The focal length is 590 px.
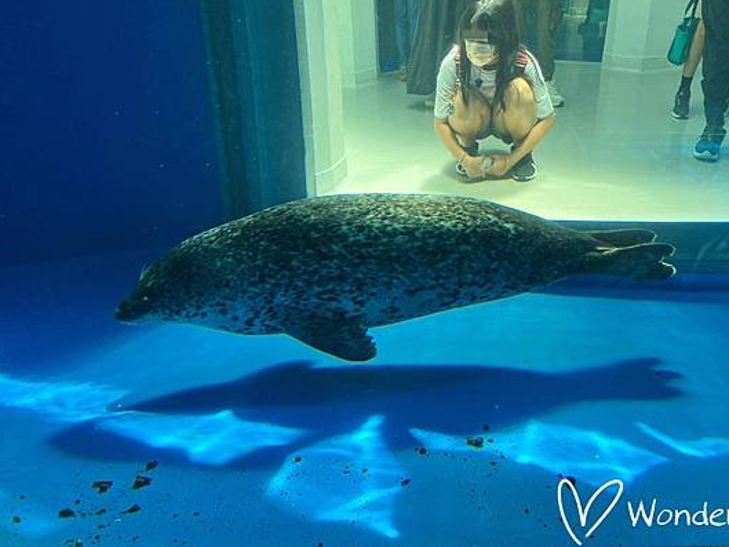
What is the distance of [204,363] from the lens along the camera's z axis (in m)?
3.21

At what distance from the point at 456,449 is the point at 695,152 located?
362 cm

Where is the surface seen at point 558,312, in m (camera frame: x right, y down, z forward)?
(1.23, 0.24, 3.67)

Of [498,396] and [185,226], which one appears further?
[185,226]

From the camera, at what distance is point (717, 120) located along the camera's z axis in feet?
14.6

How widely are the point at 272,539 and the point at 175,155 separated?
11.5ft

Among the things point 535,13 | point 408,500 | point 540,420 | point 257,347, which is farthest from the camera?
point 535,13

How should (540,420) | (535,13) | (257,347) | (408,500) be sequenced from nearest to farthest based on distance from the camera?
(408,500) → (540,420) → (257,347) → (535,13)

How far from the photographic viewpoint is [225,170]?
4808 mm

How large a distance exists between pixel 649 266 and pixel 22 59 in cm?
438

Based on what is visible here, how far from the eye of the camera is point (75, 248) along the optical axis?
4.77 meters

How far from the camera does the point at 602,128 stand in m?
4.96

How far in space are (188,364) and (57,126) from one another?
8.13ft

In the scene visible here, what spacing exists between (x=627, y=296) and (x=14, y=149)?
4.56 metres

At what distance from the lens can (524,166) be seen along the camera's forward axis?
197 inches

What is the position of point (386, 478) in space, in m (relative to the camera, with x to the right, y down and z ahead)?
(0.09, 0.79, 2.27)

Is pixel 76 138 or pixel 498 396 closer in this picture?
pixel 498 396

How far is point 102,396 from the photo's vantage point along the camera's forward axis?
2.91 metres

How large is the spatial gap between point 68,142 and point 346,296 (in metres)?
3.16

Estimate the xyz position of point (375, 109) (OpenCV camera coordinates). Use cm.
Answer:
(11, -165, 590)

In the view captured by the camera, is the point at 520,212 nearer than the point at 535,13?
Yes

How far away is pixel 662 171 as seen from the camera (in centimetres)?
465

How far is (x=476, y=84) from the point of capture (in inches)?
191
